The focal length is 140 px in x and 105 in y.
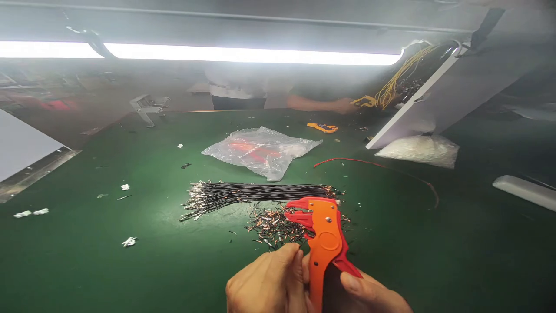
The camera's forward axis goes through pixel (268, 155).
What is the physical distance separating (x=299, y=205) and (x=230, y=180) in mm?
221

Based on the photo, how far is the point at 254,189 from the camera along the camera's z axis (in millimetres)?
327

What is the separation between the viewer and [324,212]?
0.179 m

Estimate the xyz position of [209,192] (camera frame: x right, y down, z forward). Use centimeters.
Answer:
(-13.6, 11.3, 31.8)

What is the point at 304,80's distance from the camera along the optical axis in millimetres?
723

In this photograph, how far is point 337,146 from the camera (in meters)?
0.506

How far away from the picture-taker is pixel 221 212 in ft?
0.944

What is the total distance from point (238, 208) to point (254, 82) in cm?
88.3

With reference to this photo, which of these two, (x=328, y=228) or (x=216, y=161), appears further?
(x=216, y=161)

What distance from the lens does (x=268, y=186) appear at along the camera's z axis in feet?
1.094

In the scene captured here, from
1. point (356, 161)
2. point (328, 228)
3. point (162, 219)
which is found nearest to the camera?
point (328, 228)

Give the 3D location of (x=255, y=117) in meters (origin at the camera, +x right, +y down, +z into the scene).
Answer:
(-0.064, -0.252, 0.697)

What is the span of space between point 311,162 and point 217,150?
0.926ft

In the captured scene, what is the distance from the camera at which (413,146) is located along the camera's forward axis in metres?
0.402

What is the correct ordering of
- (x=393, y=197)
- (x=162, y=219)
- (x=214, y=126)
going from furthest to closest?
(x=214, y=126) > (x=393, y=197) > (x=162, y=219)

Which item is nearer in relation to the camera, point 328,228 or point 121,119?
point 328,228

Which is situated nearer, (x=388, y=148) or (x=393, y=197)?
(x=393, y=197)

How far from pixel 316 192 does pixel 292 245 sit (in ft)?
0.633

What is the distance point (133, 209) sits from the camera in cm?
29.0

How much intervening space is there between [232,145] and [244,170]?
100 mm

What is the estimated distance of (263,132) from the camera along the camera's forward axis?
54.1 cm

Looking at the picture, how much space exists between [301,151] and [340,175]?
0.481 feet

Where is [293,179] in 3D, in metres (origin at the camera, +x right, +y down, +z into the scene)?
(0.067, 0.086, 0.363)
